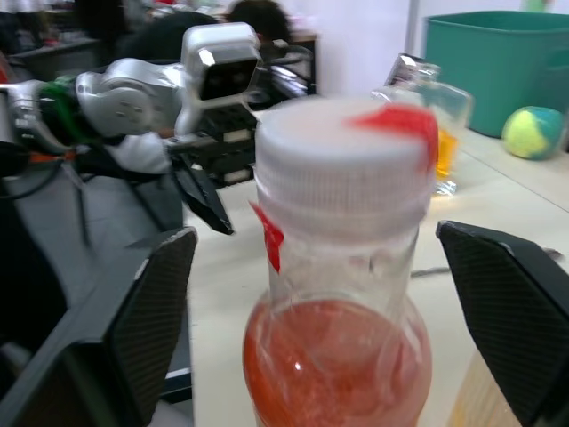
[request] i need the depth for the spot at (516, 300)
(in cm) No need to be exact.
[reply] 7 cm.
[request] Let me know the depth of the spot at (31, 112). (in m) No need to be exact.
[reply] 0.32 m.
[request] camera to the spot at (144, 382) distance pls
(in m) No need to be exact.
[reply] 0.07 m.
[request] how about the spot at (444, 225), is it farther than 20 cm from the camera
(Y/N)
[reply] N.
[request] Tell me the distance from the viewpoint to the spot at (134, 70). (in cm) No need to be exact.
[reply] 30 cm.
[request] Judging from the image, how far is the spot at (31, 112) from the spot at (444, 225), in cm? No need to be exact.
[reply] 36 cm.
